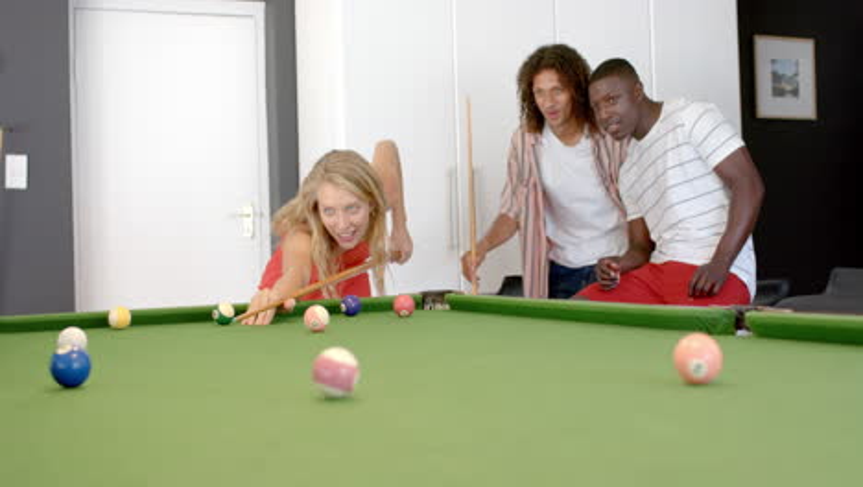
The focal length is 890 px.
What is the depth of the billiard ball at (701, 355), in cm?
124.1
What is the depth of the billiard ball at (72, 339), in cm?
182.6
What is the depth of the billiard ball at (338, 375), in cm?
118.4
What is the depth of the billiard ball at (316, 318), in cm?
209.0
